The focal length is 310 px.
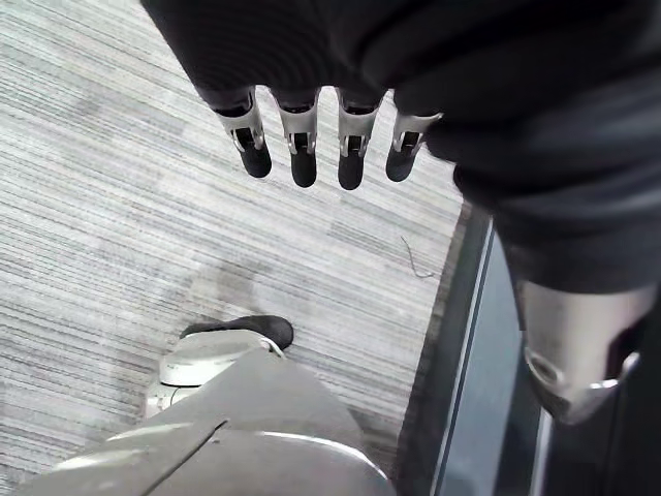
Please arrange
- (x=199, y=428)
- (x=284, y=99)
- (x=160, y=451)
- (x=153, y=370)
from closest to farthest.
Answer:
1. (x=284, y=99)
2. (x=160, y=451)
3. (x=199, y=428)
4. (x=153, y=370)

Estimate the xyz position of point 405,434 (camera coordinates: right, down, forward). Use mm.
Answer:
(117, 320, 569)

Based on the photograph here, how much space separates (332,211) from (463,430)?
1.409 feet

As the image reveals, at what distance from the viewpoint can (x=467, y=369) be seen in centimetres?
49.3

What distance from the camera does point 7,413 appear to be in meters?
0.454

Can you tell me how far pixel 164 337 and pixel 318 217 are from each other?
336 mm

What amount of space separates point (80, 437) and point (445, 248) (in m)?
0.709

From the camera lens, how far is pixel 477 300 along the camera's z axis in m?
0.520

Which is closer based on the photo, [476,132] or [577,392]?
[476,132]

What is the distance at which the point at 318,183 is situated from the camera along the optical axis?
62.1cm

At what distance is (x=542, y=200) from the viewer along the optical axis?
59 mm

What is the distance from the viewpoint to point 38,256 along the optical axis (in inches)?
19.42

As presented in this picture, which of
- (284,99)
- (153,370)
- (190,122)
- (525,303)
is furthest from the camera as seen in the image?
(190,122)

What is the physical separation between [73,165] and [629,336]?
0.701 meters

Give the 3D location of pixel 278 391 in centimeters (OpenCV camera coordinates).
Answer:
(-4.4, 9.5, 22.3)

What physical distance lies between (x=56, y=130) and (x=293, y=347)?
543mm

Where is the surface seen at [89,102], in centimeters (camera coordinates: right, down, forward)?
(-43.3, -26.5, 53.9)

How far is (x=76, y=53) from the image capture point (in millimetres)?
544

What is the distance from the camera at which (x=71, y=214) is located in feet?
1.679

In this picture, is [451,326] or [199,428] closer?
[199,428]

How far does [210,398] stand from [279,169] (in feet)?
1.570

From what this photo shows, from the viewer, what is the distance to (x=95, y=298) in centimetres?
50.3

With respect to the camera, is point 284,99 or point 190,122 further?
point 190,122
